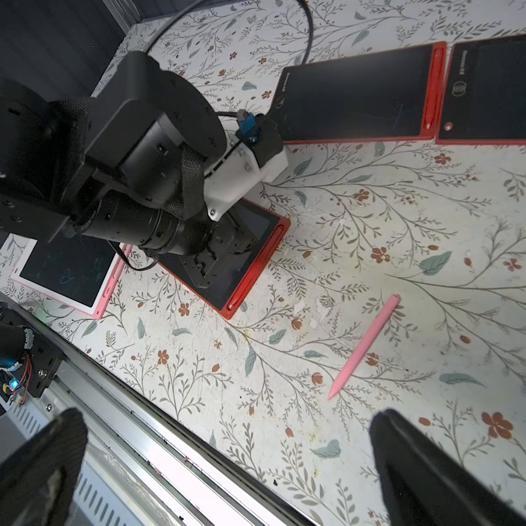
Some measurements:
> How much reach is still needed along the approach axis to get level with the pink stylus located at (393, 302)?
roughly 7.4 inches
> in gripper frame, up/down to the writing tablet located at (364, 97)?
3.6 inches up
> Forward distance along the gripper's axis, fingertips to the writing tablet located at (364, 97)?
roughly 15.0 inches
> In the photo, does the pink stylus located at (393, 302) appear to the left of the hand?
no
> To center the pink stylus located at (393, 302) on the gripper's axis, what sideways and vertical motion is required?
6.3 inches right and 3.3 inches down
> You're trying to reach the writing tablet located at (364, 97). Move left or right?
right
